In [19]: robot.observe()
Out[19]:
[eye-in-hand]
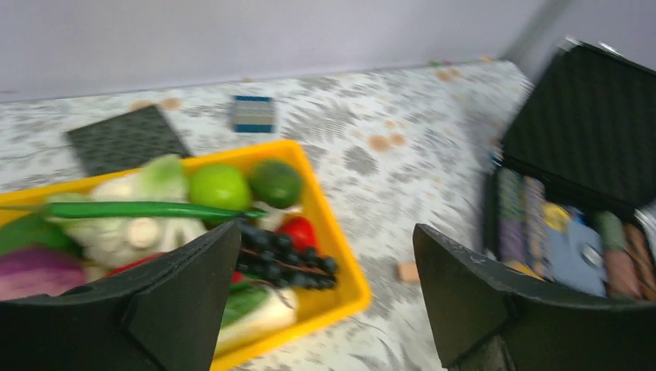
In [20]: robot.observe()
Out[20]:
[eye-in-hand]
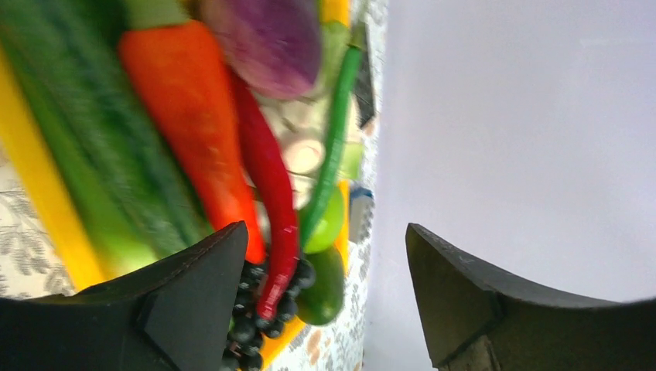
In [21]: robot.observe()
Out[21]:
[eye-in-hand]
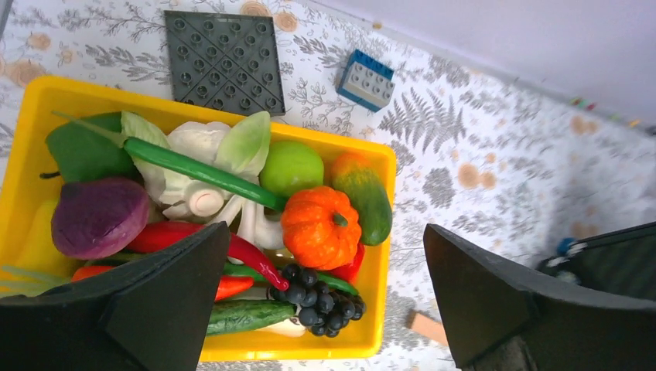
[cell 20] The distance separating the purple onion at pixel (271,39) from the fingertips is 9.7 centimetres.
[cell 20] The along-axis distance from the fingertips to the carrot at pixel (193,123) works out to 3.7 centimetres.
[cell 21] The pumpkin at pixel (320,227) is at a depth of 29.2 centimetres.
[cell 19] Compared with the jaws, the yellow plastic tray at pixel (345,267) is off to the right.
